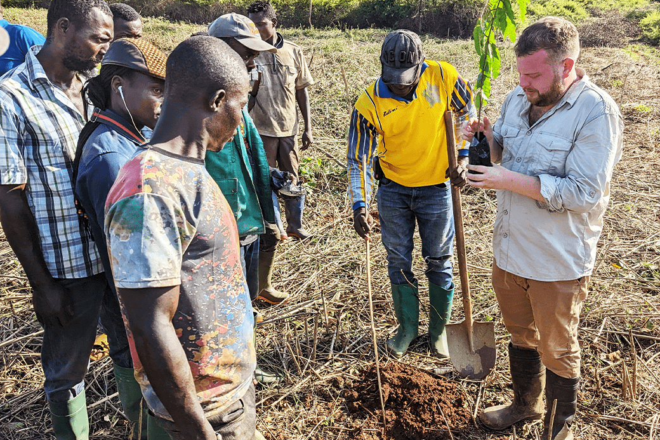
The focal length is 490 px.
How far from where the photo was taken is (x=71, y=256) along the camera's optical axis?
87.2 inches

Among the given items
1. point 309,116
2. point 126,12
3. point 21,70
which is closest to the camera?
point 21,70

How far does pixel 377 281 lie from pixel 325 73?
6.40 m

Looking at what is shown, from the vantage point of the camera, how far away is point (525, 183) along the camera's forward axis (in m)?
2.24

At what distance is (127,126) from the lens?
1.97 meters

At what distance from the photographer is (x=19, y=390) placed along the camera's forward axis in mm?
3111

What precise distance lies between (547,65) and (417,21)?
21622 millimetres

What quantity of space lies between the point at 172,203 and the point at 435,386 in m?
2.36

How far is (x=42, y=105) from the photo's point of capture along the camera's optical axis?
7.13 ft

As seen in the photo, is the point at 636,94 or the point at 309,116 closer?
the point at 309,116

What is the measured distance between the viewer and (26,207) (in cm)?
213

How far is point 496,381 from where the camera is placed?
318 cm

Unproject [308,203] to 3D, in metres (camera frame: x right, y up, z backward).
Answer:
(-0.26, 0.20, -5.94)

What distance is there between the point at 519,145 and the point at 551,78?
37cm

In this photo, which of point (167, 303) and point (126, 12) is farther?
point (126, 12)

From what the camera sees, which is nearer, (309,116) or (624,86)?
(309,116)

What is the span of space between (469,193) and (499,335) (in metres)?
2.70

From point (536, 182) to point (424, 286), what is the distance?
211 centimetres

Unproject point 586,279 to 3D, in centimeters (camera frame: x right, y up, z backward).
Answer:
(124, -28, -237)

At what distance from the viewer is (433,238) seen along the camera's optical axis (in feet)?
11.1

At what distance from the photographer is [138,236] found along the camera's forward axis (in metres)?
1.22

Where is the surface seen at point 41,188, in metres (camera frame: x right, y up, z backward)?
(-1.28, 0.14, -2.16)

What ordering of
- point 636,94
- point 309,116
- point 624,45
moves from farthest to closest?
1. point 624,45
2. point 636,94
3. point 309,116
